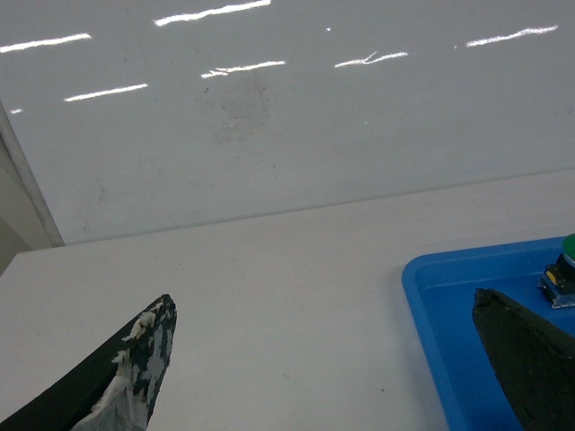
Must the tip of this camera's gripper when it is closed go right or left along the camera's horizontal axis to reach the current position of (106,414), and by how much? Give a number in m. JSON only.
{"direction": "left", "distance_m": 0.045}

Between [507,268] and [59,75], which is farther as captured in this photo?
[59,75]

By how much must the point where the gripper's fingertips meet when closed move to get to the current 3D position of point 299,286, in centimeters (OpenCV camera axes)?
(-0.5, 5.2, 33.9)

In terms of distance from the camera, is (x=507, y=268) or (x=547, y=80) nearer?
(x=507, y=268)

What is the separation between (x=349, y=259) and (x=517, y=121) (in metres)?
0.315

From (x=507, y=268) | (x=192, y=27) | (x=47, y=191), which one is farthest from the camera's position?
(x=47, y=191)

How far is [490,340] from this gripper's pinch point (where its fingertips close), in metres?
0.046

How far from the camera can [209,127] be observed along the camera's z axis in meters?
0.509

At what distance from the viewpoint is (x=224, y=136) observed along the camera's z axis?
0.515 metres

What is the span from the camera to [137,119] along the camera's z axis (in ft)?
1.650

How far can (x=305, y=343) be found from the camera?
0.383 m

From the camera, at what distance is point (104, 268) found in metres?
0.515

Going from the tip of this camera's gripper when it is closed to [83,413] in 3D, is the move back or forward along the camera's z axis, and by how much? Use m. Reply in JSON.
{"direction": "back", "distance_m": 0.037}

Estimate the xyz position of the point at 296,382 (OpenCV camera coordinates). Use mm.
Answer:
(0, 154, 355)

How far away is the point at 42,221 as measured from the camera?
56.6cm

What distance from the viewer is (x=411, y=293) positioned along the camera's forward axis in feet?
1.205

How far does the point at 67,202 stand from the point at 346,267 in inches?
16.97

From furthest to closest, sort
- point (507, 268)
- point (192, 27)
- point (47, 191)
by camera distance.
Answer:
point (47, 191) > point (192, 27) > point (507, 268)

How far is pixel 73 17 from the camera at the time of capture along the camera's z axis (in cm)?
44.9

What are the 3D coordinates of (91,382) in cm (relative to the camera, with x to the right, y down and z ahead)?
(-3.8, 2.9, 6.7)

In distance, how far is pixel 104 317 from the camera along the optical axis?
0.449 m

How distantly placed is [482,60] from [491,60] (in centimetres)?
1.2

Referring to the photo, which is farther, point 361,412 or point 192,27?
point 192,27

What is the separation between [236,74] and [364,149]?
204 mm

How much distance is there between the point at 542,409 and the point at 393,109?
0.475 meters

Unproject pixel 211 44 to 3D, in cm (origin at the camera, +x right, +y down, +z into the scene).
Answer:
(-10.9, -23.3, 46.5)

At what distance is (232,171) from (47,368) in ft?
1.082
